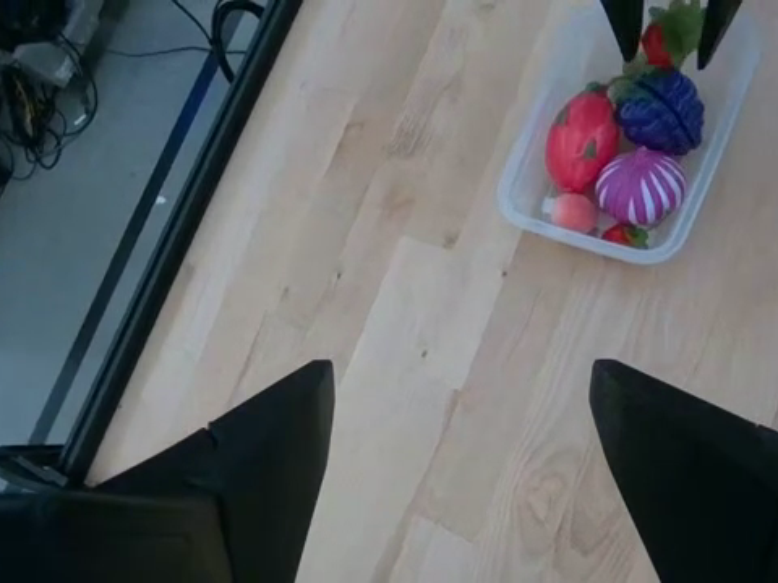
If objects were handed over in order from the top of the image to the bottom, which of the dark purple spiky fruit seen at x=658, y=104 or the red strawberry seen at x=626, y=235 would be handed over first? -> the dark purple spiky fruit
If you swept your gaze across the photo from one side edge to the other, which edge, right or left, should you start from to reach the dark purple spiky fruit seen at x=658, y=104 as late as possible? -> left
Suppose the picture is rotated 270 degrees clockwise. Is the dark purple spiky fruit seen at x=658, y=104 then in the bottom or top half? -> top
Calling sorted(objects, key=lambda o: o.y) on pixel coordinates with y pointing down, which is last, the dark purple spiky fruit seen at x=658, y=104 or the red strawberry seen at x=626, y=235? -> the red strawberry
After flipping this image so left swaps with right, is the red strawberry seen at x=626, y=235 on the right or left? -> left
To set a cup down as far from the red fruit seen at x=585, y=131 as possible, which side of the image should it go on, right or left? -> left
